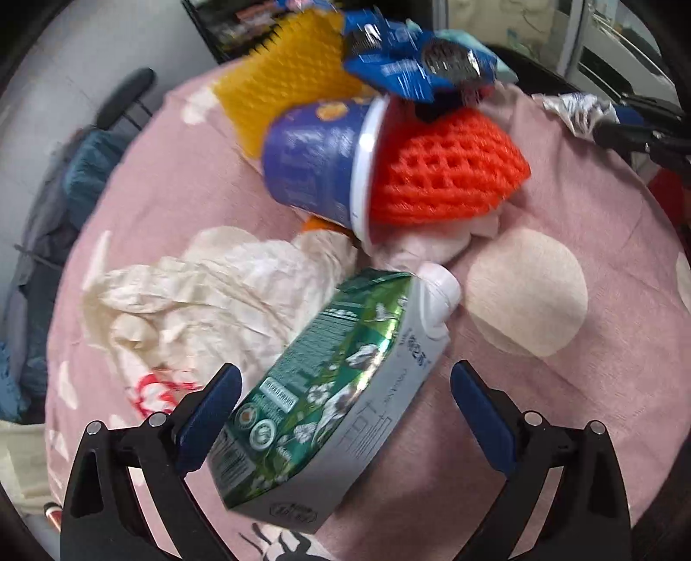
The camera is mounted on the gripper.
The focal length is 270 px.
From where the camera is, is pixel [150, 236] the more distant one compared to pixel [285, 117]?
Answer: Yes.
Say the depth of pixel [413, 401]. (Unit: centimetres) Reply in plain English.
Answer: Pixel [413, 401] is at a depth of 11.1 cm.
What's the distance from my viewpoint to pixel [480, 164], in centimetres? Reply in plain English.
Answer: Along the camera's viewing axis, pixel [480, 164] is 8.0 cm out.
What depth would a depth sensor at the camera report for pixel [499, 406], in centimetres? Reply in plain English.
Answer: In this image, the depth of pixel [499, 406] is roughly 7.0 cm.
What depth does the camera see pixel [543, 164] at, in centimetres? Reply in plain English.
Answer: In camera coordinates, pixel [543, 164] has a depth of 9.9 cm.
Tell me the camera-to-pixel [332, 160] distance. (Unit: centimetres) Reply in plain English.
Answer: The distance between the lens and pixel [332, 160] is 8.3 cm.
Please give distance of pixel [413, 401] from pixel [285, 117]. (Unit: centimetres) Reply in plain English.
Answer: The real-world distance between pixel [413, 401] and pixel [285, 117] is approximately 13.8 cm.
